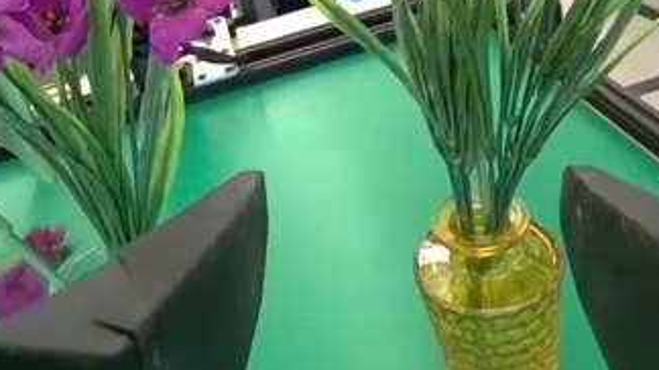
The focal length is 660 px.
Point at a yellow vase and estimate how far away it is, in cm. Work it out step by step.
Position in the image: (491, 277)
Opposite edges: (426, 302), (560, 302)
Span in pixels = 560 - 426 = 134 px
Physical span ≈ 6.1 cm
Distance = focal length × physical span / span in pixels = 660 × 6.1 / 134 = 30.0 cm
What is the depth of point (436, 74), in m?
0.285
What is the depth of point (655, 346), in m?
0.079
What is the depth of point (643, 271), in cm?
8.1
